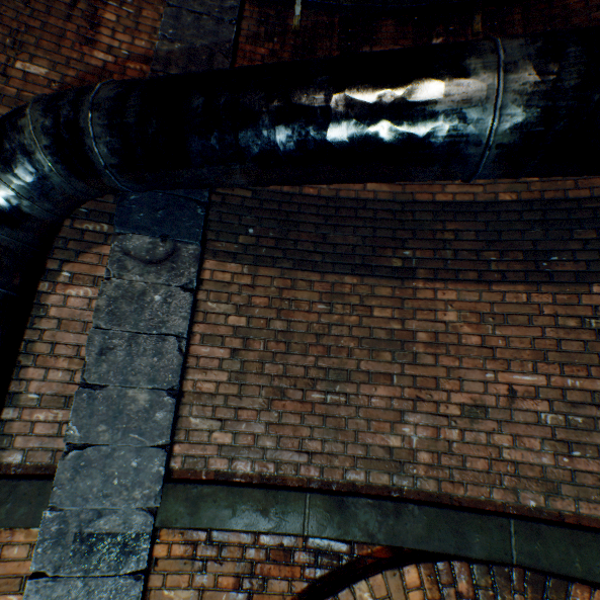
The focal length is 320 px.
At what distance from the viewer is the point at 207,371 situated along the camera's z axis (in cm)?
260

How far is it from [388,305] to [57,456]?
2732 millimetres

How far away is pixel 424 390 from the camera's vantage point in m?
2.63

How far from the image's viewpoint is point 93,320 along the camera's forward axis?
232cm

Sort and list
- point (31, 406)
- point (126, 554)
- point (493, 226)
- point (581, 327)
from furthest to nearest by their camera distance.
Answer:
1. point (493, 226)
2. point (581, 327)
3. point (31, 406)
4. point (126, 554)

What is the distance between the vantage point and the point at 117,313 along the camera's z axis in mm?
2362

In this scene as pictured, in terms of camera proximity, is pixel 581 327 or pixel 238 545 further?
pixel 581 327

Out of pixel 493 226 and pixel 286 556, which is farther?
pixel 493 226

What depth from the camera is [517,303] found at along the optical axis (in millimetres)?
2674

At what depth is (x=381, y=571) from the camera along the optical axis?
2249 millimetres

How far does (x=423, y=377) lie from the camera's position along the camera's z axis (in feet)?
8.68

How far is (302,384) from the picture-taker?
8.71ft

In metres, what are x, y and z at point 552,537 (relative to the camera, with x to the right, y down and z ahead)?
(1.66, 1.56, 2.22)

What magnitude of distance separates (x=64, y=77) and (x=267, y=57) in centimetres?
191

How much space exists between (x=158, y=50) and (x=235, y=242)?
190 centimetres

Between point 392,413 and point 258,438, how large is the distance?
1069mm

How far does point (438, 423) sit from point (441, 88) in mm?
2251

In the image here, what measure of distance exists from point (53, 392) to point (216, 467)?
131 cm

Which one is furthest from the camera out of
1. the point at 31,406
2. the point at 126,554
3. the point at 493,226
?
the point at 493,226

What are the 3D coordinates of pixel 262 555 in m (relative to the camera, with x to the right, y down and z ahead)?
(-0.27, 1.84, 2.38)

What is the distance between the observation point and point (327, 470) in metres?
2.52

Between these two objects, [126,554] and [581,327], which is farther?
[581,327]

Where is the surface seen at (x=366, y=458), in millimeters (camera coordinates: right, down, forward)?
(511, 1219, 2538)
